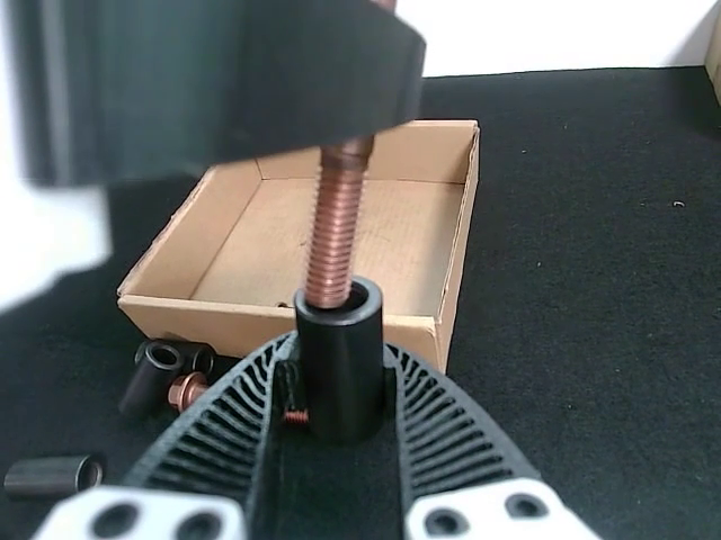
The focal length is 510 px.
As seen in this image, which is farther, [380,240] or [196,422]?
[380,240]

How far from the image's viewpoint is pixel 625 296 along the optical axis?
0.240 metres

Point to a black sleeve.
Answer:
[339,365]

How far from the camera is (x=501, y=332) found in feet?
0.782

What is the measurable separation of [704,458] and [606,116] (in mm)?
235

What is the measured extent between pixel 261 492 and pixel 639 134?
0.328m

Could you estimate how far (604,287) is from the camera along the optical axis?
24.6 cm

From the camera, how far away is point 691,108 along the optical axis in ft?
1.094

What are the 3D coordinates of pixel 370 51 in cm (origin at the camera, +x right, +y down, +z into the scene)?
(-0.1, -3.0, 7.0)

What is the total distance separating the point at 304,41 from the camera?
0.059 metres

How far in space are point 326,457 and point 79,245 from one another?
0.238m

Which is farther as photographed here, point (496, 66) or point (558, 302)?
point (496, 66)

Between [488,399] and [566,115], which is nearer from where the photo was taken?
[488,399]

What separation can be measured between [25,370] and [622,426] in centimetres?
29.2

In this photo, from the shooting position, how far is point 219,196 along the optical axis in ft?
1.006

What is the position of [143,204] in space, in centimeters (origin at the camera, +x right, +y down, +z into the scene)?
(-16.3, -4.7, 36.1)

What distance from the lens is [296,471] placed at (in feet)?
0.685

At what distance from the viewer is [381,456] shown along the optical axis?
20.7 cm
